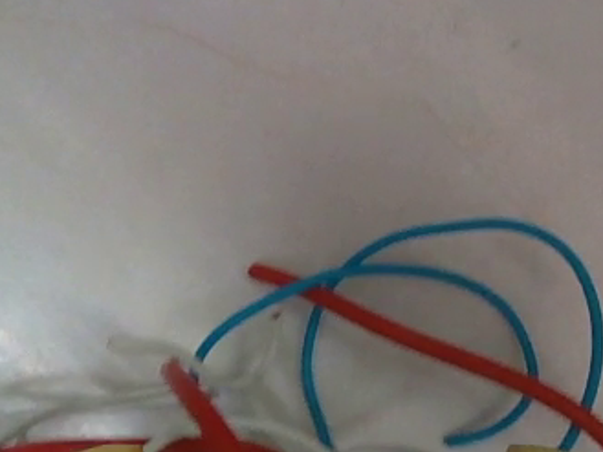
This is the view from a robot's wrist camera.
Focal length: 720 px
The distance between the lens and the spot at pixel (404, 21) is 5 in.
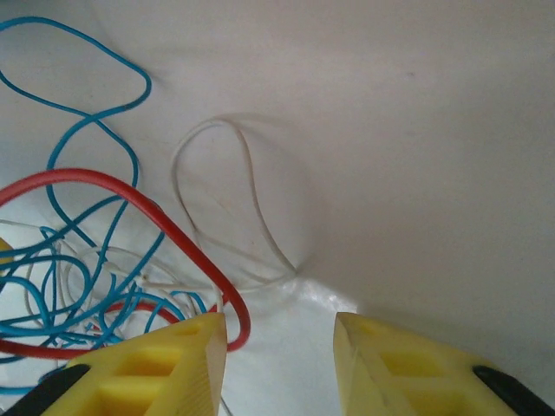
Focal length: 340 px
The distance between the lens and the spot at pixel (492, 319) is 3 in.
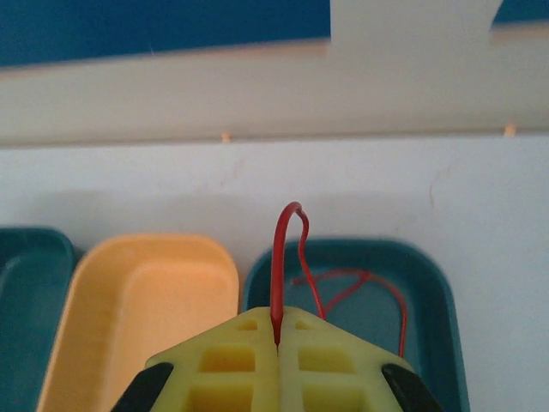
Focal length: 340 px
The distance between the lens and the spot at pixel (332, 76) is 13 in.
